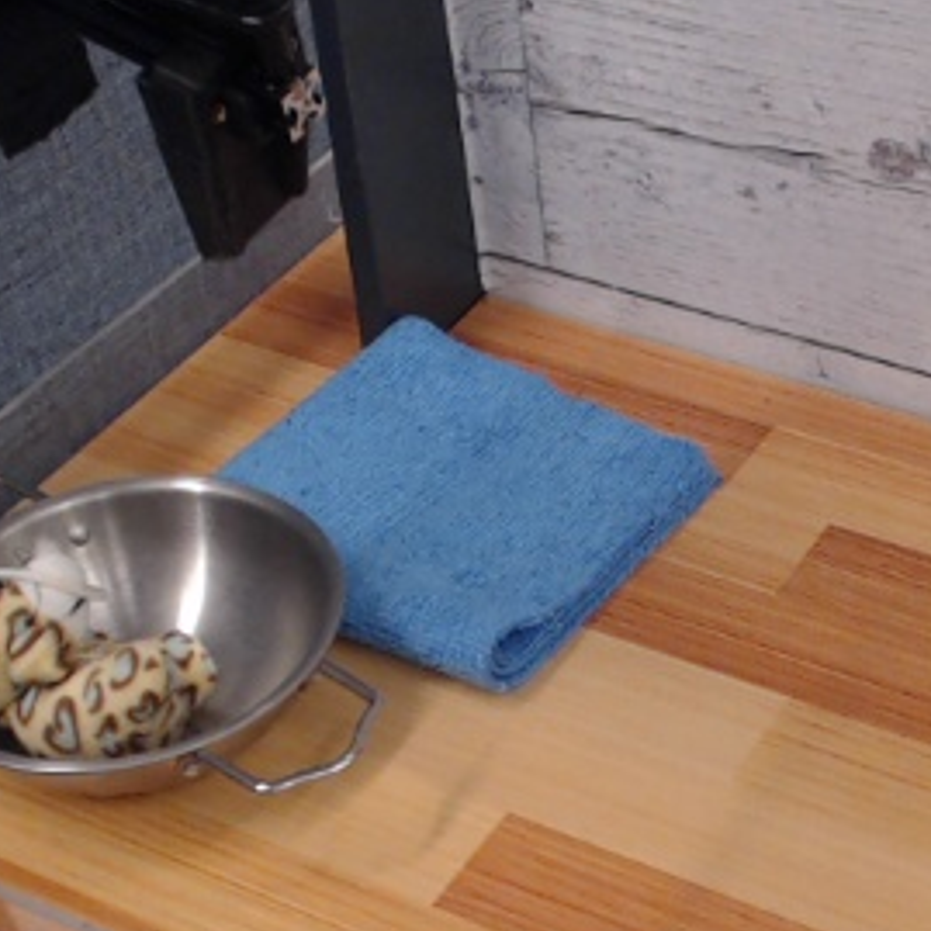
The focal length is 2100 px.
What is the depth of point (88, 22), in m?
0.382
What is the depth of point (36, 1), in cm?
38.7
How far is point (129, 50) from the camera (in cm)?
38.1
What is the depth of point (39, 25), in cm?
41.3
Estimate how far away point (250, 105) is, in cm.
37.2
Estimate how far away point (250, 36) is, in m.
0.358
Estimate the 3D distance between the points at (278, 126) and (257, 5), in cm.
2.5
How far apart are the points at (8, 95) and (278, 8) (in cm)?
9.3
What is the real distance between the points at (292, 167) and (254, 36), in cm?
5.2
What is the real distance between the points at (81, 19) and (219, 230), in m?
0.043
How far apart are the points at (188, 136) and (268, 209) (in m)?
0.039
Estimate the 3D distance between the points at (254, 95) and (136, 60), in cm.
3.0
